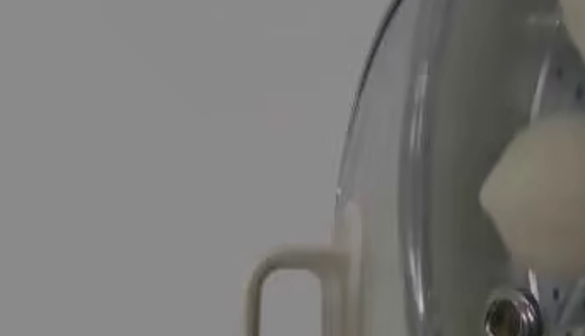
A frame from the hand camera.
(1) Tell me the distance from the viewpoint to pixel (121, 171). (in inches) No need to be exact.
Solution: 20
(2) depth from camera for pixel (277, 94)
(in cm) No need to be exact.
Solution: 54
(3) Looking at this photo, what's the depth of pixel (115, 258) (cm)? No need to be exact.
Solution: 50
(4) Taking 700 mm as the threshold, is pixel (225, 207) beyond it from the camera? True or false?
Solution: False.
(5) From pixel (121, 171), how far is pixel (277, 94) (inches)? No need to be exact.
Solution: 6
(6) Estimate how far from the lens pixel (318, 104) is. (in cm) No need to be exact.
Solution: 55
